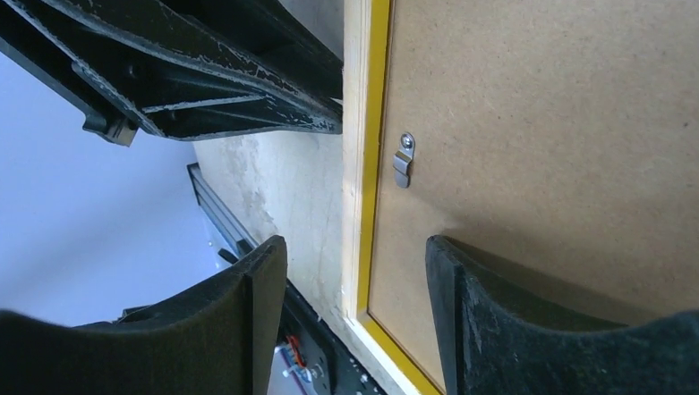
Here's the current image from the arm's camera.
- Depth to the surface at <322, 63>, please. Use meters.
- around 0.158 m
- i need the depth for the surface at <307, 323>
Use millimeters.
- around 355 mm
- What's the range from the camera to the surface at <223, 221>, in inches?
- around 20.7 in
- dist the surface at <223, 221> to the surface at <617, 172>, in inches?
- around 19.6 in
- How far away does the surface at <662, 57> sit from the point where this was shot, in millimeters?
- around 76 mm
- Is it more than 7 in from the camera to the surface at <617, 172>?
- no
